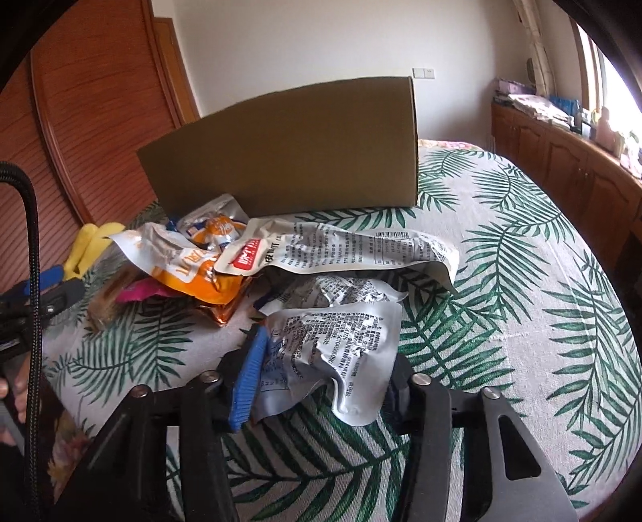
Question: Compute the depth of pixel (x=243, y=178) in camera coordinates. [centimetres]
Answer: ~22.5 cm

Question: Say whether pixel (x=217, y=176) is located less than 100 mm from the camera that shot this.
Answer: no

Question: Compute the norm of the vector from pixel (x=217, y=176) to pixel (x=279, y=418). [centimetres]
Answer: ~22.2 cm

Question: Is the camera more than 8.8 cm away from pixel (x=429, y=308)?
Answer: yes

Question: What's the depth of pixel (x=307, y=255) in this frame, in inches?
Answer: ~6.3 in

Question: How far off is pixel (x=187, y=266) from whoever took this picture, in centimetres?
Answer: ~15.3 cm

